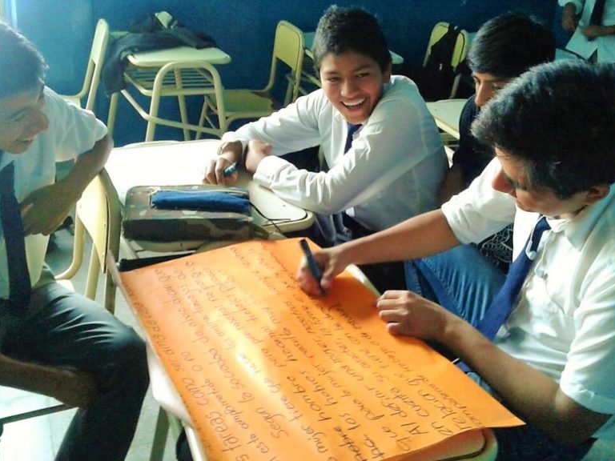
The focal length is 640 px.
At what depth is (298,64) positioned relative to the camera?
3314mm

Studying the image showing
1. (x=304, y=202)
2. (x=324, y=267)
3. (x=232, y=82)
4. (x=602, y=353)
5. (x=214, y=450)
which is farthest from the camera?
(x=232, y=82)

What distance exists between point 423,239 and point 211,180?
1.76 ft

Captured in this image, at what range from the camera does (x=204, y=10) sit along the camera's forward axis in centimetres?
365

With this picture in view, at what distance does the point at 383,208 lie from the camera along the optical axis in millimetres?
1675

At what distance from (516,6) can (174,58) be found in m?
2.51

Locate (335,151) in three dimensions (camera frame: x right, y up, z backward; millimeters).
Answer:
(79, 226, -1848)

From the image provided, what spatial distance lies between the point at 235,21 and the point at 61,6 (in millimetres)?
950

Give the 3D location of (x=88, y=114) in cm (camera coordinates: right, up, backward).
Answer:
(-50, 26, -146)

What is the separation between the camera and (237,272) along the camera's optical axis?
1140 millimetres

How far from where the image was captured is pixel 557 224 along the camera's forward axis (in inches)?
40.7

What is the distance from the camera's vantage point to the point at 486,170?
128 centimetres

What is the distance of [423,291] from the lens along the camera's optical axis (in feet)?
4.74

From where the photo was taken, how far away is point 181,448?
1145 millimetres

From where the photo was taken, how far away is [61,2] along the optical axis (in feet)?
11.0

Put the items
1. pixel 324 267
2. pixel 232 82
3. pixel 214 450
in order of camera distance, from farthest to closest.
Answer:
1. pixel 232 82
2. pixel 324 267
3. pixel 214 450

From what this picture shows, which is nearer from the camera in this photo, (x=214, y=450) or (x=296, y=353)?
(x=214, y=450)

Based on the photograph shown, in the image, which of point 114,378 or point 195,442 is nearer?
point 195,442

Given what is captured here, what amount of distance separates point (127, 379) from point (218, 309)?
1.18 ft

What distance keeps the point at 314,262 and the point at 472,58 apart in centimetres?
74

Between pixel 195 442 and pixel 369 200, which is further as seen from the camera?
pixel 369 200

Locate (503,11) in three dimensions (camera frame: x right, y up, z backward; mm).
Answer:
(1293, 1446, -4257)

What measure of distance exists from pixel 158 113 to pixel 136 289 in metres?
2.93
